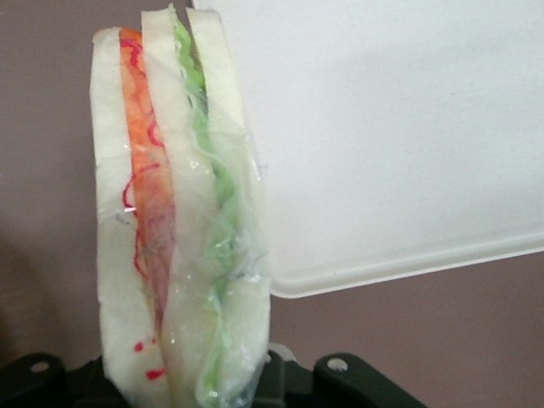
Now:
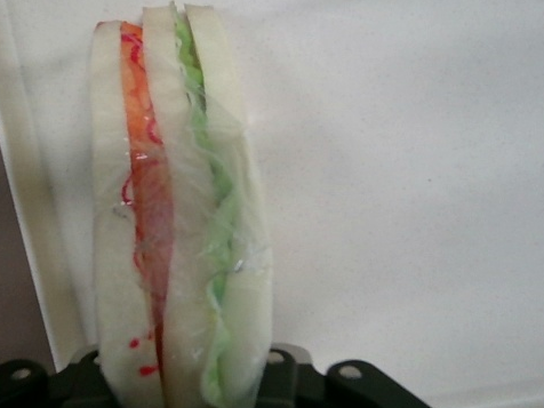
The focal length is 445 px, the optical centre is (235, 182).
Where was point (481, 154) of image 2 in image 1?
[485, 75]
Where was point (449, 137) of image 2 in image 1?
[464, 66]
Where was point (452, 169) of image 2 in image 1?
[467, 85]
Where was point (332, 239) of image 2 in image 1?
[396, 132]
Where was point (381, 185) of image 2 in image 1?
[424, 97]
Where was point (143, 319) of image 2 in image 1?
moved
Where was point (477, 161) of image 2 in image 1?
[483, 79]
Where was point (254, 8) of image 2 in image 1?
out of view
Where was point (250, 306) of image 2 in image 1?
moved
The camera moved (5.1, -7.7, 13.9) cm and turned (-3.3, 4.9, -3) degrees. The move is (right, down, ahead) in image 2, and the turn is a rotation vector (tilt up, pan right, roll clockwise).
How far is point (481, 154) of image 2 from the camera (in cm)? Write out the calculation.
Match in image 1: (485, 75)
Lens distortion: small
With the camera's turn undone = (485, 75) rotated by (3.3, -4.9, 3) degrees = (446, 65)
Disparity in y = 65 - 154 = -89 px
Pixels from centre = 65 - 182 = -117 px
Depth = (focal length * move down - pixels from centre * move ahead) / disparity = (445 * (-7.7) - (-117) * 13.9) / (-89) = (-3426.5 - (-1626.3)) / (-89) = -1800.2 / (-89) = 20.2 cm
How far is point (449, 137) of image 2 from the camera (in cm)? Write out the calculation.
Match in image 1: (464, 66)
Lens distortion: small
With the camera's turn undone = (464, 66) rotated by (3.3, -4.9, 3) degrees = (427, 54)
Disparity in y = 54 - 137 = -83 px
Pixels from centre = 54 - 182 = -128 px
Depth = (focal length * move down - pixels from centre * move ahead) / disparity = (445 * (-7.7) - (-128) * 13.9) / (-83) = (-3426.5 - (-1779.2)) / (-83) = -1647.3 / (-83) = 19.8 cm
